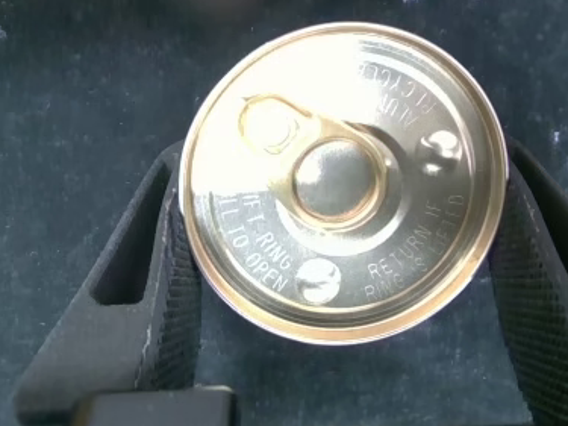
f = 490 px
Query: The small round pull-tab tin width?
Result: That'd be about 6.7 cm.
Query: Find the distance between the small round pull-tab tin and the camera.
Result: 9.8 cm, roughly.
